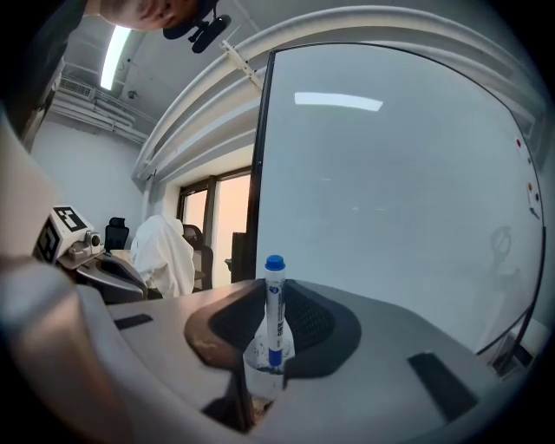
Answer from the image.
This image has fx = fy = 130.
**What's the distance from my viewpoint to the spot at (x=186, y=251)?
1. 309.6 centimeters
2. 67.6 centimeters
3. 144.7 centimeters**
2

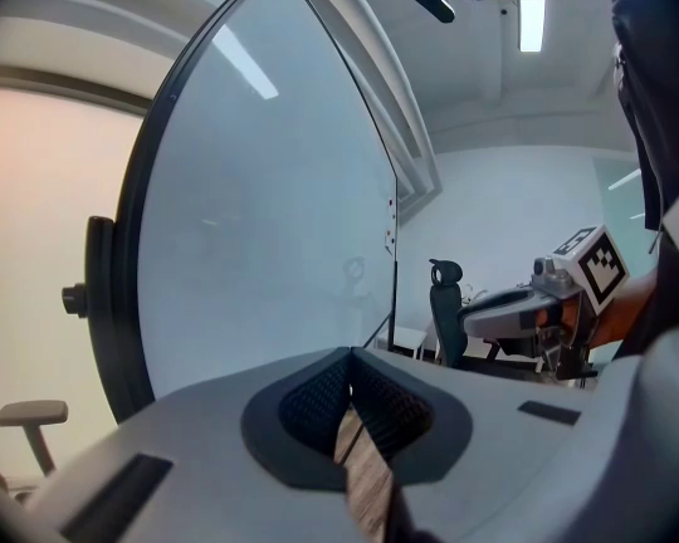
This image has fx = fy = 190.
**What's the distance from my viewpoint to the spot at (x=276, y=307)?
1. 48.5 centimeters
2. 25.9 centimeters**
2

